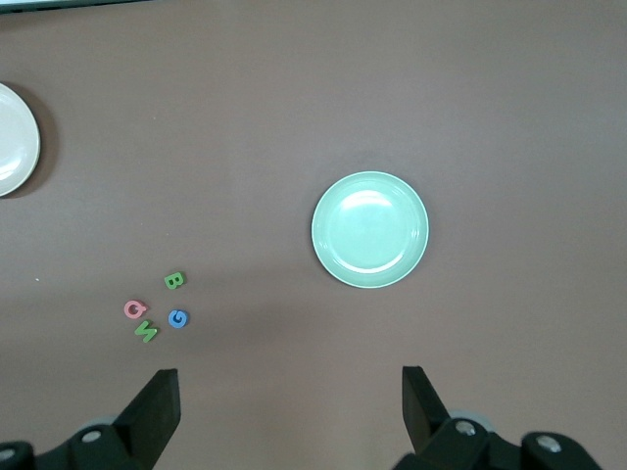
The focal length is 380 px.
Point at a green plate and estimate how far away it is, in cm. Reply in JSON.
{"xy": [370, 229], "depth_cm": 66.1}
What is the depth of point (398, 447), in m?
0.69
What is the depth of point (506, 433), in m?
0.69
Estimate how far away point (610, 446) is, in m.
0.70
